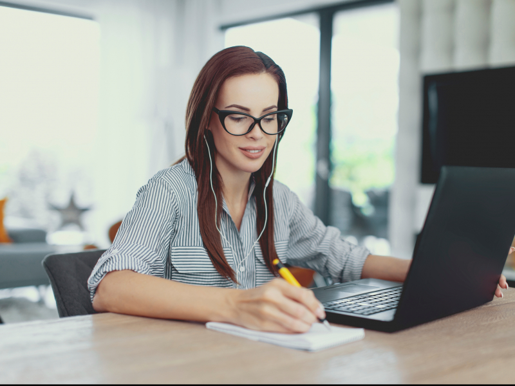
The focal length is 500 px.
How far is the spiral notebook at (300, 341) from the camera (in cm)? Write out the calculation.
Endpoints: (209, 328), (362, 328)
Real span: about 20.4 cm
Span in the image = 362 - 209 = 153 px
Distance from the camera = focal length * real span / span in the image = 500 * 20.4 / 153 = 66.7 cm
